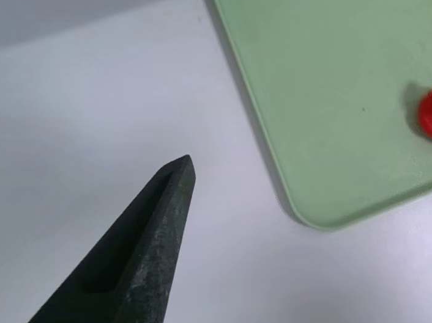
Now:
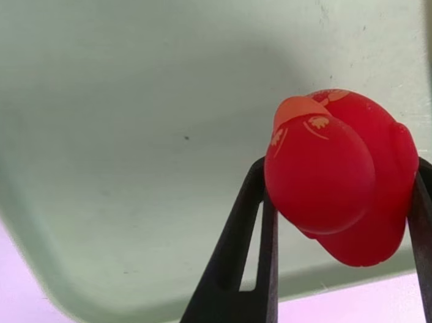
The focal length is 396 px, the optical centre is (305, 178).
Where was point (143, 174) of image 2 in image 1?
[341, 131]
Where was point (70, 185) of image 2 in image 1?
[302, 141]
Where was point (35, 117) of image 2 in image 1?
[287, 104]
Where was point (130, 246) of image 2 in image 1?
[332, 176]
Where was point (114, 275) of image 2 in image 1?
[323, 197]
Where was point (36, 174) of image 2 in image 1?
[284, 135]
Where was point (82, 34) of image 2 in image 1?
[315, 62]
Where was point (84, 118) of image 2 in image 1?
[312, 103]
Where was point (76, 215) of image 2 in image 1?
[304, 159]
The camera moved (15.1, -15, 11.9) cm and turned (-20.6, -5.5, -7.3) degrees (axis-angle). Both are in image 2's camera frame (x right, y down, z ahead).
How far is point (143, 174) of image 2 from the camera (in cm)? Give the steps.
Same point in image 1: (341, 131)
Lens distortion: small
With the camera's turn undone = (341, 131) rotated by (20.6, 5.5, 7.3) degrees = (403, -20)
Shift in x = 403 - 143 = 260 px
Pixels from centre = 403 - 305 = 98 px
Depth = (focal length · move right - pixels from centre · move ahead) / shift = (396 · 15.1 - 98 · 11.9) / 260 = (5979.6 - 1166.2) / 260 = 4813.4 / 260 = 18.5 cm
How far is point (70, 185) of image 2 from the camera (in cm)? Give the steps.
Same point in image 1: (302, 141)
Lens distortion: small
With the camera's turn undone = (302, 141) rotated by (20.6, 5.5, 7.3) degrees = (357, -12)
Shift in x = 357 - 70 = 287 px
Pixels from centre = 357 - 305 = 52 px
Depth = (focal length · move right - pixels from centre · move ahead) / shift = (396 · 15.1 - 52 · 11.9) / 287 = (5979.6 - 618.8) / 287 = 5360.8 / 287 = 18.7 cm
